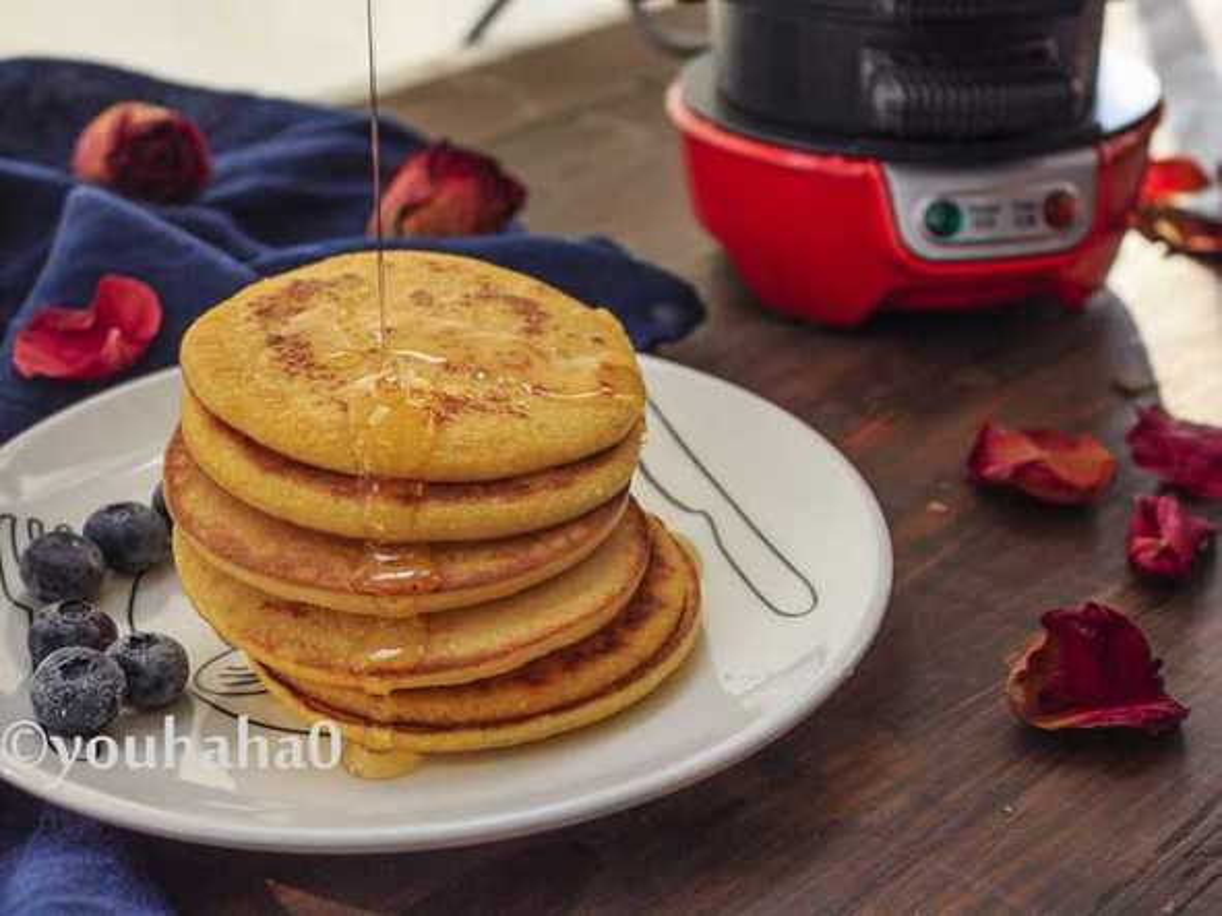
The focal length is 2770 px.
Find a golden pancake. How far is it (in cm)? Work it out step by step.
Pixel: (426, 633)
Opposite edges: (220, 633), (633, 592)
Size in the image = sqrt((633 - 220)^2 + (633 - 592)^2) = 415 px
Real size ≈ 8.7 cm
Depth = focal length * real size / size in the image = 2770 * 8.7 / 415 = 58.1 cm
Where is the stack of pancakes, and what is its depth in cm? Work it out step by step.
Pixel: (422, 505)
Opposite edges: (211, 311), (642, 695)
Size in the image = sqrt((642 - 211)^2 + (695 - 311)^2) = 577 px
Real size ≈ 12.1 cm
Depth = focal length * real size / size in the image = 2770 * 12.1 / 577 = 58.1 cm
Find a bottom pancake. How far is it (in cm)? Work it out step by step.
Pixel: (530, 687)
Opposite edges: (307, 720), (695, 629)
Size in the image = sqrt((695 - 307)^2 + (720 - 629)^2) = 399 px
Real size ≈ 8.4 cm
Depth = focal length * real size / size in the image = 2770 * 8.4 / 399 = 58.3 cm
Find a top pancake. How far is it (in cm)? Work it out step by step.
Pixel: (426, 373)
Opposite edges: (182, 352), (642, 385)
Size in the image = sqrt((642 - 182)^2 + (385 - 352)^2) = 461 px
Real size ≈ 9.9 cm
Depth = focal length * real size / size in the image = 2770 * 9.9 / 461 = 59.5 cm
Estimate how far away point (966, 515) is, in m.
0.701
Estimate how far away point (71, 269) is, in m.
0.753
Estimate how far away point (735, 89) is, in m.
0.797
